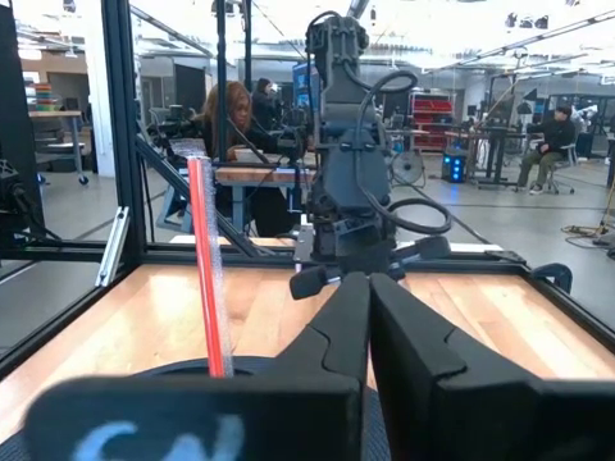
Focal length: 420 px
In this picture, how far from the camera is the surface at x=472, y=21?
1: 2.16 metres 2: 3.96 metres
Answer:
2
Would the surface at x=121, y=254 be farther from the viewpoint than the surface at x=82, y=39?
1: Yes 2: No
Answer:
2
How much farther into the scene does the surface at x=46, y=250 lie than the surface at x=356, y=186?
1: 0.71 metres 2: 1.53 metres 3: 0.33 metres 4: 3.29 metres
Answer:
3
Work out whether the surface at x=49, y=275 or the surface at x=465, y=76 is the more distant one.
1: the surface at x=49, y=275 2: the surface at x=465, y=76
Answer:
2
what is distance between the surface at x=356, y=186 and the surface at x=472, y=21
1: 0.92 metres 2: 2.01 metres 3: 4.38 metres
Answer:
3
